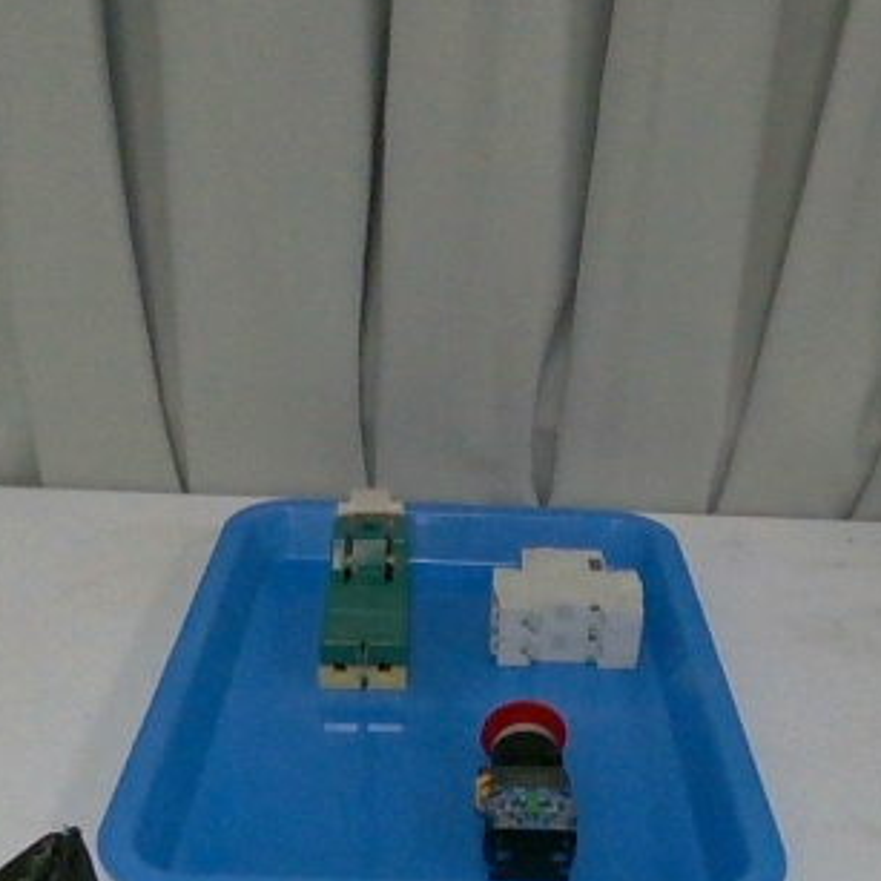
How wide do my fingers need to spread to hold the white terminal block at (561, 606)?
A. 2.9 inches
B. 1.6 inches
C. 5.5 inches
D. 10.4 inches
A
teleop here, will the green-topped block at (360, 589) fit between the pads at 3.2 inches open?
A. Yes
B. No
A
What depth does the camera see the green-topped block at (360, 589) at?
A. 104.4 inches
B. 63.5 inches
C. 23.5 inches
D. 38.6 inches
C
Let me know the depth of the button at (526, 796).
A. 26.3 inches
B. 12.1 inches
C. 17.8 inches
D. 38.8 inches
C
